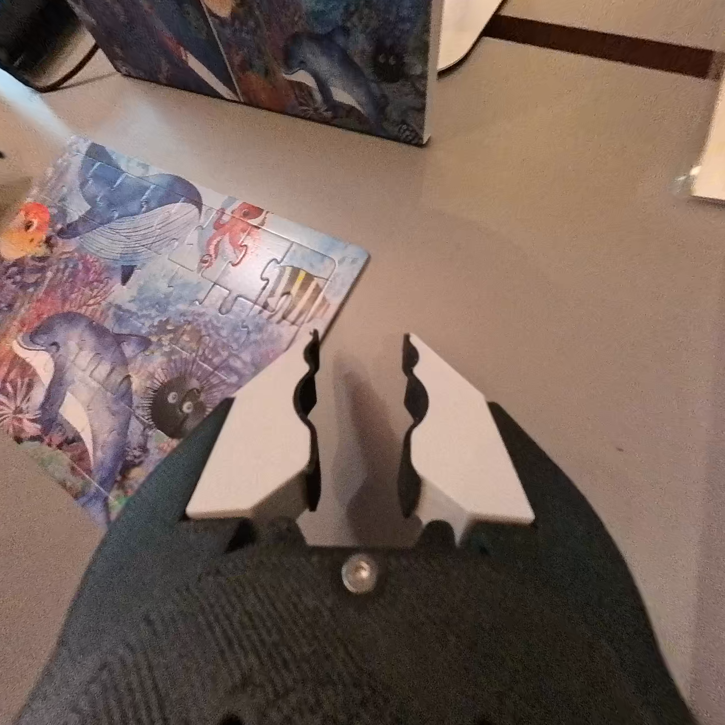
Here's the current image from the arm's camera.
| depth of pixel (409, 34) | 5.9 inches |
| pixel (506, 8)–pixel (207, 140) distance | 9.1 inches |
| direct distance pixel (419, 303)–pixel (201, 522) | 5.6 inches |
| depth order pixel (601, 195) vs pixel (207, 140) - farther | pixel (207, 140) |
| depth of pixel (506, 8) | 8.2 inches |
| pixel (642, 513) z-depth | 5.0 inches |
